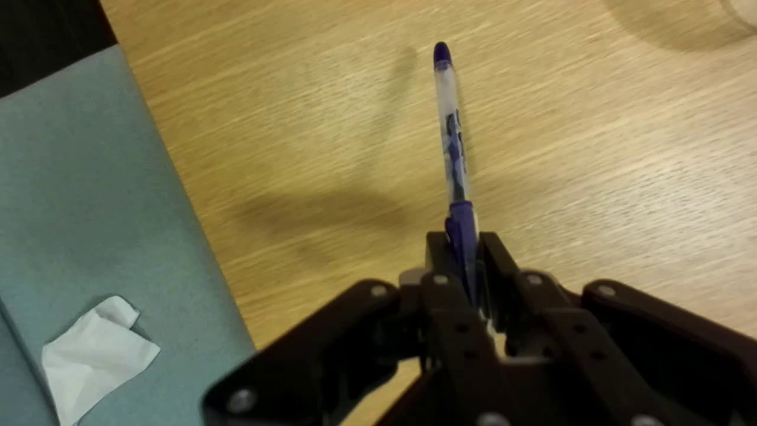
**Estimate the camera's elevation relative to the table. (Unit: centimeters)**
23.6

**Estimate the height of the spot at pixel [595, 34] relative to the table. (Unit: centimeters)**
0.0

